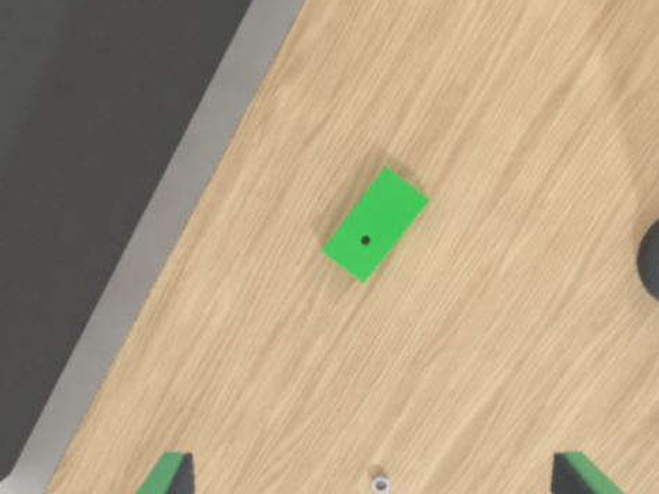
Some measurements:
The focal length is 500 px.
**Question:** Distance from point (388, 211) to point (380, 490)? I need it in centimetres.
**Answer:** About 26.5cm.

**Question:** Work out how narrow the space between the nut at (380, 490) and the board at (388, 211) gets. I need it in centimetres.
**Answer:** About 18.7cm.

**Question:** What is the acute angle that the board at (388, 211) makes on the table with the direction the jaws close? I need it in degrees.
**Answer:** About 53°.

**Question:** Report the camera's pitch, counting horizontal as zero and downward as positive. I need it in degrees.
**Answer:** About 83°.

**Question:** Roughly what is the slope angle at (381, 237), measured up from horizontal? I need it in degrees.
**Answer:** About 0°.

